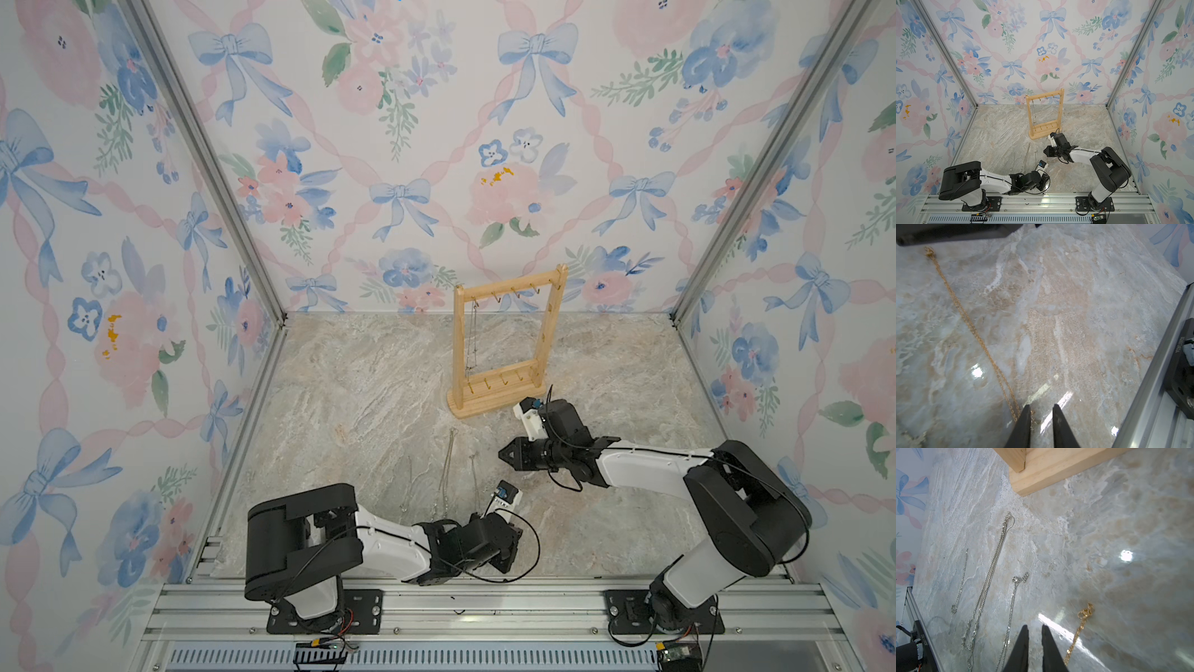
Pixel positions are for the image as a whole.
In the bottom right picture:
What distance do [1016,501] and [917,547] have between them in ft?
1.911

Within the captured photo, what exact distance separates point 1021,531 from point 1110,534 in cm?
10.2

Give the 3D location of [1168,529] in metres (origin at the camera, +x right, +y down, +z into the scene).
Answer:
(0.083, -0.019, 0.090)

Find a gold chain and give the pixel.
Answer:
(1079, 632)

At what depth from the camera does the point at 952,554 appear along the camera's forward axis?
273mm

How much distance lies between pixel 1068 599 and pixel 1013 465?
152mm

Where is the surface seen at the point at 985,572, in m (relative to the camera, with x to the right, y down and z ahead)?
(-0.098, 0.020, 0.198)

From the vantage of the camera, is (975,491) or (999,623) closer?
(999,623)

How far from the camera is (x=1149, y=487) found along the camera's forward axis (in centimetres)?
9.7

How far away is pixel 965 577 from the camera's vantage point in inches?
9.09

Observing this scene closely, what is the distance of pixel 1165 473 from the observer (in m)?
0.093

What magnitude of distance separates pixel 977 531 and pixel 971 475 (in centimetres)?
12.1

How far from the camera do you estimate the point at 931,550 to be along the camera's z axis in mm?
355

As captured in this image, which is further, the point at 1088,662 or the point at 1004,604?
the point at 1004,604

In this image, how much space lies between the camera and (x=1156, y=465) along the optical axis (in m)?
0.095

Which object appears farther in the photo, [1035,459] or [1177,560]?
[1035,459]

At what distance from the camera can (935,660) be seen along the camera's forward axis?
281mm

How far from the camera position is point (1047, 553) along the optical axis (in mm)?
139
